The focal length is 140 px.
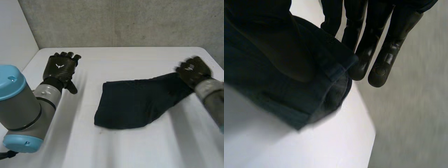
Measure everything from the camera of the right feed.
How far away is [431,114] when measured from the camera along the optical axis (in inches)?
23.20

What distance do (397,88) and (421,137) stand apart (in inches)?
10.01

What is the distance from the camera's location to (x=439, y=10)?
0.51 meters

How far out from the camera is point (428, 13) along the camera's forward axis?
523 millimetres

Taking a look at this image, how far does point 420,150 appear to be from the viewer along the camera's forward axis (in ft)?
2.10

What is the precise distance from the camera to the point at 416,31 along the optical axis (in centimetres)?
55.1

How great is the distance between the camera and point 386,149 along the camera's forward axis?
709 mm

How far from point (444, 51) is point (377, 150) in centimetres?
55.9

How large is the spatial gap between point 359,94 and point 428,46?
0.35 metres

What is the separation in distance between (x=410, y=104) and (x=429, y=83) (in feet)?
0.40

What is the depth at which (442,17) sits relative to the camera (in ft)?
1.67

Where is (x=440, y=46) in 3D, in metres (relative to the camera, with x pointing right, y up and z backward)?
(0.410, 0.140, -0.529)

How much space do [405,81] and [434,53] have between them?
0.15 m

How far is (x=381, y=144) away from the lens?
28.08 inches

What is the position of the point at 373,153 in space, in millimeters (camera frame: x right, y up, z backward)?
(211, -389, -750)

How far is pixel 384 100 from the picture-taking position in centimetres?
65.9

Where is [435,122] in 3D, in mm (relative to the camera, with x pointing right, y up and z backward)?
(434, -169, -590)

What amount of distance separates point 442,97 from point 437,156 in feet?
0.91
